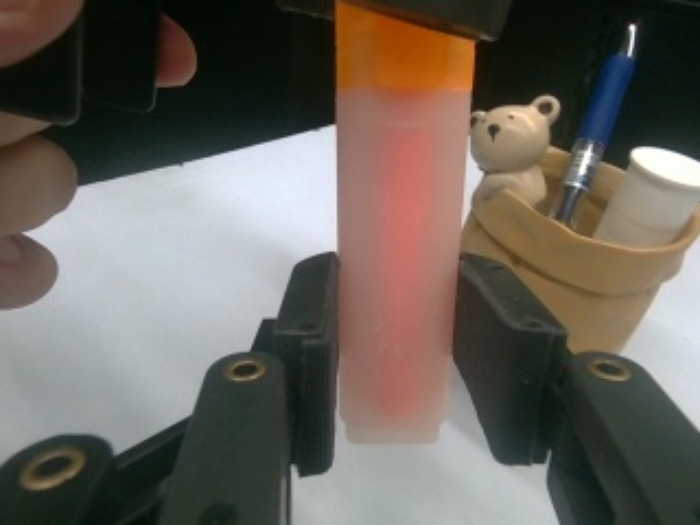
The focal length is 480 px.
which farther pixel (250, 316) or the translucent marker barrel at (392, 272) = pixel (250, 316)
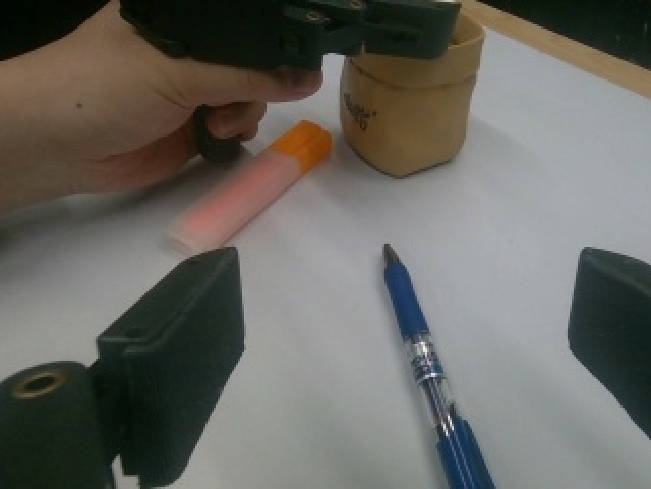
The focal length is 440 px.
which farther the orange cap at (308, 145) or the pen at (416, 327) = orange cap
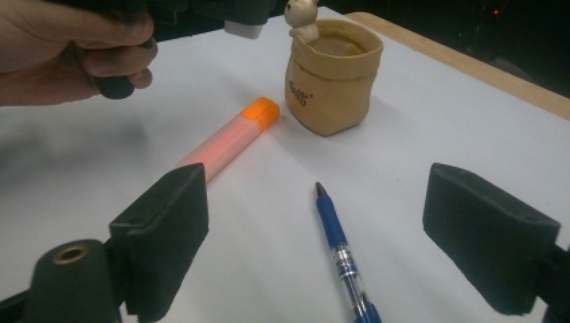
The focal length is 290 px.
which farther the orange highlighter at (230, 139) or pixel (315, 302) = orange highlighter at (230, 139)
